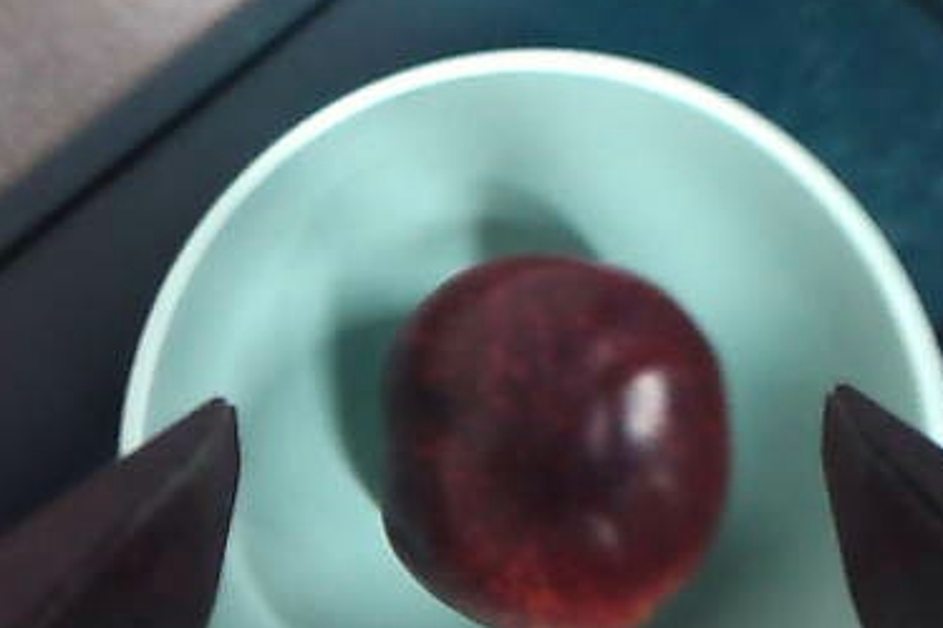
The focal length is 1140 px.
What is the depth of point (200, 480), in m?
0.109
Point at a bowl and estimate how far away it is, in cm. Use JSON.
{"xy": [457, 162], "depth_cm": 21.2}
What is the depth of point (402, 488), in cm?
18.8
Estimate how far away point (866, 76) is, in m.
0.258
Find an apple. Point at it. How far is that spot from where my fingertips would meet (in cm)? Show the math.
Where the fingertips would meet: pixel (544, 425), depth ≈ 12.3 cm
Apple: pixel (553, 389), depth ≈ 17.8 cm
Forward = object depth − fingertip depth = 17.8 − 12.3 = 5.5 cm
Right of the fingertips ≈ 0.2 cm
Down from the fingertips ≈ 0.8 cm
Distance = √(forward² + right² + down²) = √(5.5² + 0.2² + 0.8²) = 5.6 cm
